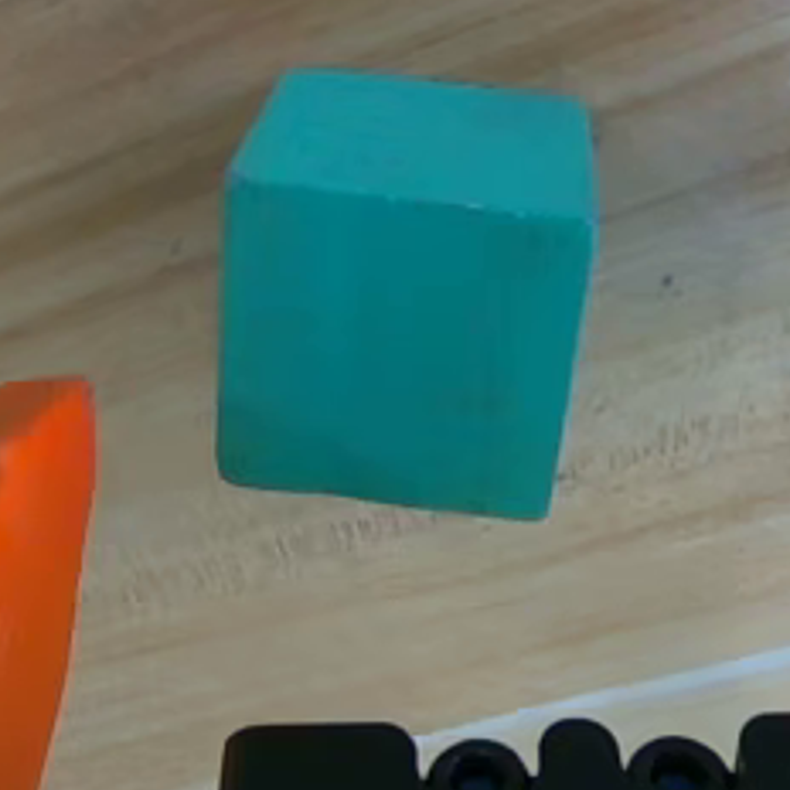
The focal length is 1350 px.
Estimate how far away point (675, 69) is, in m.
0.175
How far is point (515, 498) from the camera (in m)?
0.159
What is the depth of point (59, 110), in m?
0.185
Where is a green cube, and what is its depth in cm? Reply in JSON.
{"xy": [410, 287], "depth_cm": 14.8}
